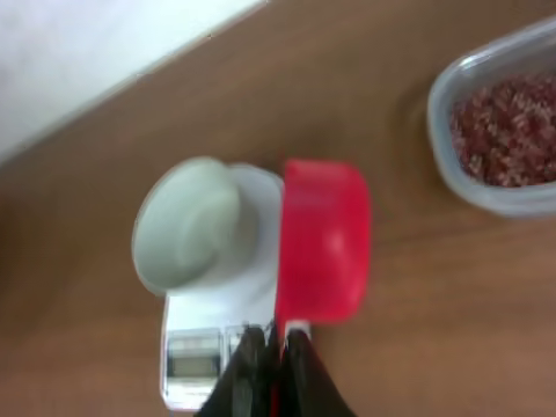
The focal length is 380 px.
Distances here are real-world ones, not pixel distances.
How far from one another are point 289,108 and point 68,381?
417 millimetres

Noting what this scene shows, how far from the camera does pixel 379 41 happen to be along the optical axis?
0.402 meters

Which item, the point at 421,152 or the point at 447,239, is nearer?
the point at 447,239

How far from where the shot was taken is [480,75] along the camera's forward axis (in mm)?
257

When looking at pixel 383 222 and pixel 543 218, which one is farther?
pixel 383 222

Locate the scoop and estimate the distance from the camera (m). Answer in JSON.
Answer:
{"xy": [322, 241], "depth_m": 0.092}

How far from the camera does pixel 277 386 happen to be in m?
0.076

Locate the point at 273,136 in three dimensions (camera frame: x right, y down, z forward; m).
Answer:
(-0.004, -0.082, 0.428)

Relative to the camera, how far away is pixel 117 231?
20.23 inches

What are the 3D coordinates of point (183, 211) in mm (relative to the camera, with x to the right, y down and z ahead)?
(-94, 3, 375)

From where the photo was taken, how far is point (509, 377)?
0.777ft

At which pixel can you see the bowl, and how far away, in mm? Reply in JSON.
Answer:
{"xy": [187, 222], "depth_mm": 378}

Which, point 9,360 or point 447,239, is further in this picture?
point 9,360

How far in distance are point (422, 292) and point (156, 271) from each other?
22.2cm

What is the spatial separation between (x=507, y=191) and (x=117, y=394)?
414 millimetres

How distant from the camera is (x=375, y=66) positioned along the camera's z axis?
390 millimetres

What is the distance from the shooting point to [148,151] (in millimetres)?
549

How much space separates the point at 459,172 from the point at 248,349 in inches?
7.81

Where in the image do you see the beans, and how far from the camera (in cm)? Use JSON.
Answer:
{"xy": [551, 116], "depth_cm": 23.2}

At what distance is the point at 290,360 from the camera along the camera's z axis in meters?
0.074
